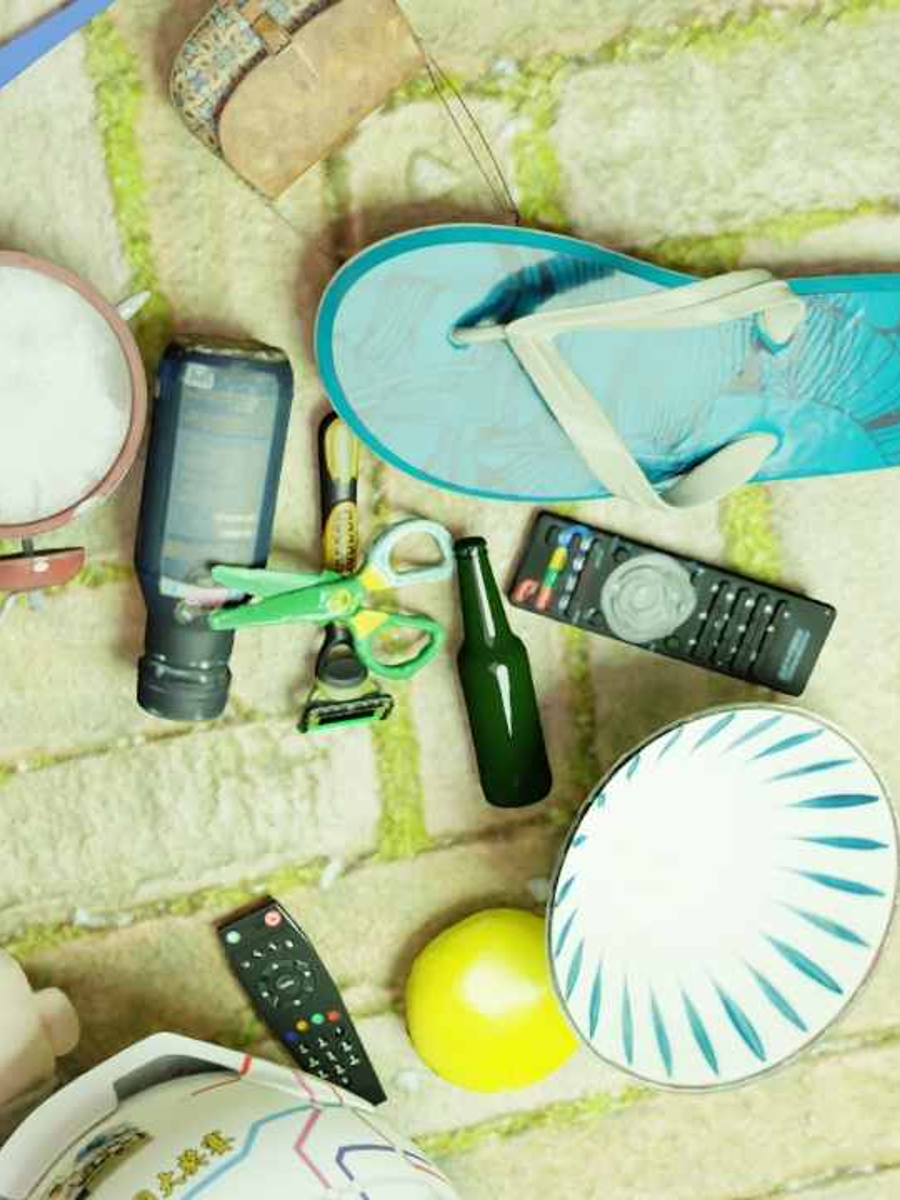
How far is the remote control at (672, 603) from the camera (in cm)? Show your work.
Edge pixels: (520, 553), (821, 651)
True size across the view ~ 14.1 cm
Size in the image = sqrt((821 - 520)**2 + (651 - 553)**2) = 317 px
Focal length ~ 1530 px
Depth = focal length * true size / size in the image = 1530 * 14.1 / 317 = 68.1 cm
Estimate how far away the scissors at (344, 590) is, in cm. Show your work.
Edge pixels: (211, 570), (453, 570)
True size across the view ~ 10.1 cm
Size in the image = 453 - 211 = 242 px
Depth = focal length * true size / size in the image = 1530 * 10.1 / 242 = 63.9 cm
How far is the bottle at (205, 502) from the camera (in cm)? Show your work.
Edge pixels: (232, 338), (171, 721)
True size across the view ~ 16.1 cm
Size in the image = sqrt((232 - 171)**2 + (721 - 338)**2) = 388 px
Depth = focal length * true size / size in the image = 1530 * 16.1 / 388 = 63.5 cm
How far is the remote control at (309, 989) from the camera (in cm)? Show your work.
Edge pixels: (255, 903), (375, 1104)
True size across the view ~ 11.3 cm
Size in the image = sqrt((375 - 255)**2 + (1104 - 903)**2) = 234 px
Depth = focal length * true size / size in the image = 1530 * 11.3 / 234 = 73.9 cm
